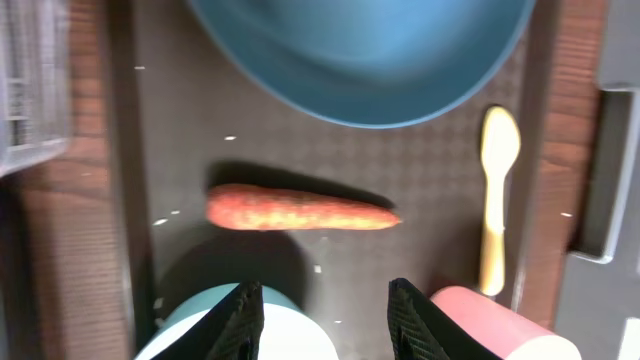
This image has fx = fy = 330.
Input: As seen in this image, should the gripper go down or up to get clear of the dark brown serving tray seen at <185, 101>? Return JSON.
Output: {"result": "down"}
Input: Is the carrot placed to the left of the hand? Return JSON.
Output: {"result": true}
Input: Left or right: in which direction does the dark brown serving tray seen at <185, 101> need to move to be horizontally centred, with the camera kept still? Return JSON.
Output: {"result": "right"}
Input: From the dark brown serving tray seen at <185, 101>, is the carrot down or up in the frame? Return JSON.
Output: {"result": "down"}
